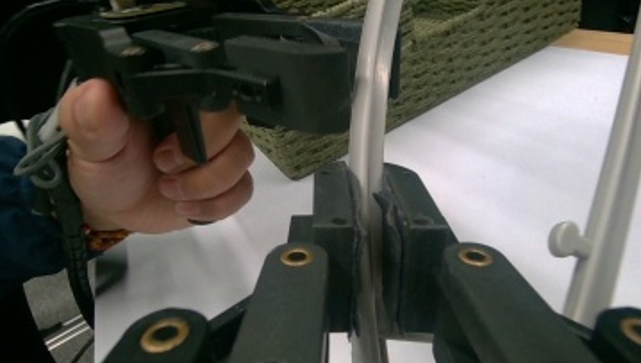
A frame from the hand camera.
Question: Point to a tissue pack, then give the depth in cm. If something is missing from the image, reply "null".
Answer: null

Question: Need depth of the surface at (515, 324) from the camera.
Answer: Roughly 5.2 centimeters

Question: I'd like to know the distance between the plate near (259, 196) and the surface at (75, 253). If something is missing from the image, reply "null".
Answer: null

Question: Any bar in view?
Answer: Yes

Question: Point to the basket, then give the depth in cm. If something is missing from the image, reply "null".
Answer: (488, 20), 36.0 centimeters

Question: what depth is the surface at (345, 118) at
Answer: Roughly 9.5 centimeters

